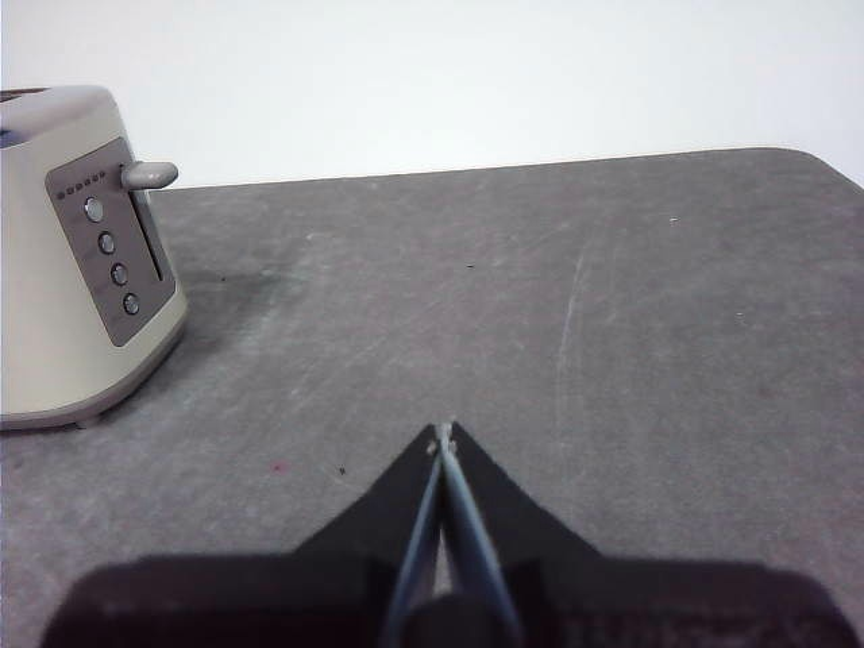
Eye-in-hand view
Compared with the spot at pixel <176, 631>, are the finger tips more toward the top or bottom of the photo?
The finger tips are closer to the top edge than the spot at pixel <176, 631>.
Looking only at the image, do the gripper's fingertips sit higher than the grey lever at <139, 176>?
No.
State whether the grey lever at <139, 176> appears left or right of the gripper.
To grasp the grey lever at <139, 176>, the jaws have to slide left.
